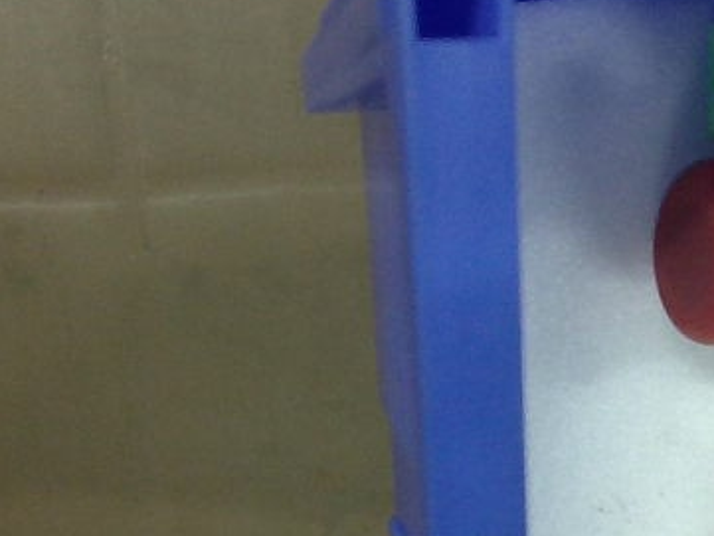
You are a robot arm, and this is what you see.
Please tell me the depth of the wall near column 457, row 370 as seen from the camera. Give it in inches. Answer in JSON. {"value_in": 3.2}
